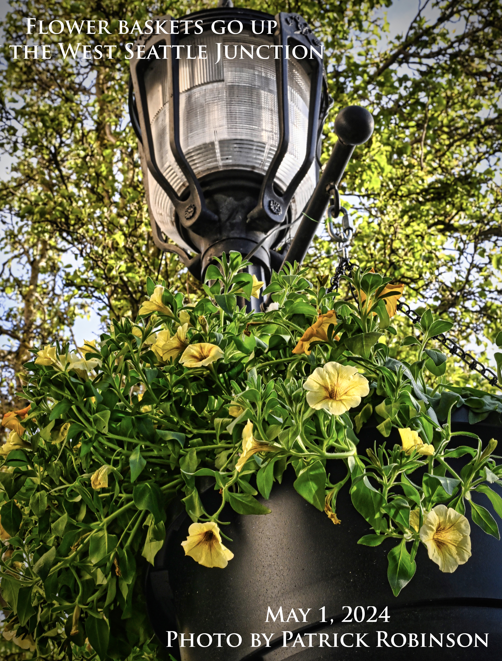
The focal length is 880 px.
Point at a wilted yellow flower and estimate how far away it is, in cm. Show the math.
Position in the image: (446, 537)
Opposite edges: (438, 505), (454, 571)
Span in pixels = √((454 − 438)² + (571 − 505)²) = 68 px
True span ≈ 5.8 cm
Depth = focal length × true span ÷ span in pixels = 880 × 5.8 ÷ 68 = 75.1 cm
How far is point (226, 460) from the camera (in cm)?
82.8
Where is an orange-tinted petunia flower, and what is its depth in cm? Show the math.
Position in the image: (386, 299)
Opposite edges: (360, 300), (401, 295)
Span in pixels = √((401 − 360)² + (300 − 295)²) = 41 px
True span ≈ 4.1 cm
Depth = focal length × true span ÷ span in pixels = 880 × 4.1 ÷ 41 = 88.0 cm
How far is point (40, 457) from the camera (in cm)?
92.5
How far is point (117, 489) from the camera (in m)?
0.870
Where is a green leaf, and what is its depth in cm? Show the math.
Position in the image: (366, 498)
Opposite edges: (355, 460), (378, 531)
Span in pixels = √((378 − 355)² + (531 − 460)²) = 75 px
True span ≈ 6.5 cm
Depth = focal length × true span ÷ span in pixels = 880 × 6.5 ÷ 75 = 76.3 cm
